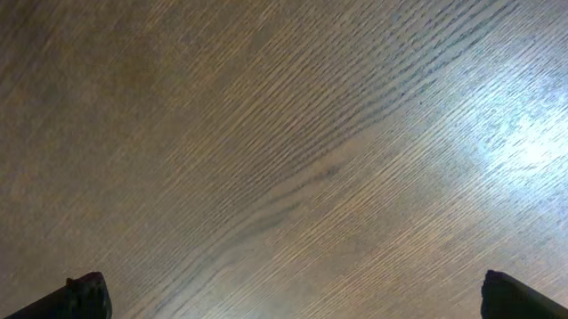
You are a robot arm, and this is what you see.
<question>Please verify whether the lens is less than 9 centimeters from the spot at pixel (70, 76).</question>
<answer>No.</answer>
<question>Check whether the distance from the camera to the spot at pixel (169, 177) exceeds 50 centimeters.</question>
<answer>No.</answer>
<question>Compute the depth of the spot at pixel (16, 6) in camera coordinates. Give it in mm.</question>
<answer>~195 millimeters.</answer>
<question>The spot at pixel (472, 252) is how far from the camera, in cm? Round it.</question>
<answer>~26 centimeters.</answer>
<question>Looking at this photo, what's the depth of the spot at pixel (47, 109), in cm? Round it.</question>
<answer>~22 centimeters.</answer>
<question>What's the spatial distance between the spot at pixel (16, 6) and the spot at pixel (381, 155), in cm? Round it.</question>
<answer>~22 centimeters.</answer>
